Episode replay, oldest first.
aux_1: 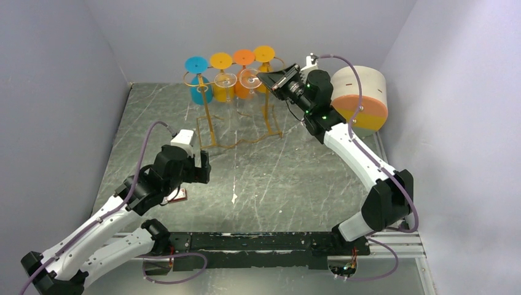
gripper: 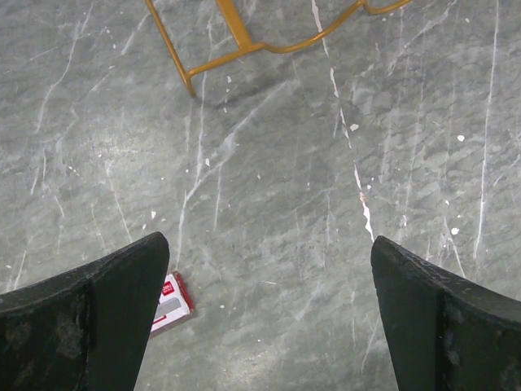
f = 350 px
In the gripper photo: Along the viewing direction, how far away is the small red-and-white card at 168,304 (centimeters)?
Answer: ~29.5 cm
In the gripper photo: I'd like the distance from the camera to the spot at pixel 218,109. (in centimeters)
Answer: ~33.3 cm
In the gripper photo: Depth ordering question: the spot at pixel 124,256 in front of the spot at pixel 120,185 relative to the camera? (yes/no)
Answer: yes
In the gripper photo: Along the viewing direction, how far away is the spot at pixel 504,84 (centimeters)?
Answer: ~35.1 cm
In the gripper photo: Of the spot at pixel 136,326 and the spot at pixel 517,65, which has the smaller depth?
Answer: the spot at pixel 136,326
